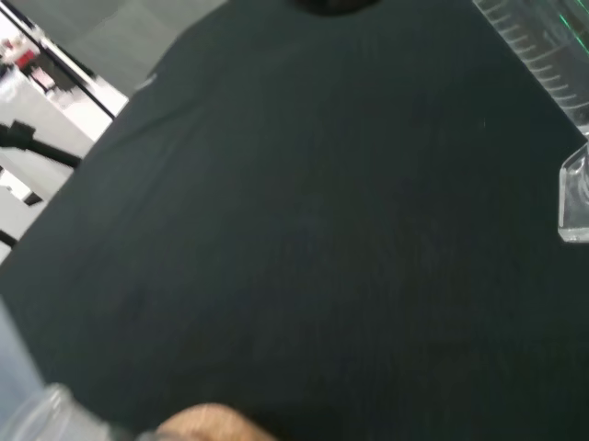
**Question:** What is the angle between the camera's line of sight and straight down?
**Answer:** 59°.

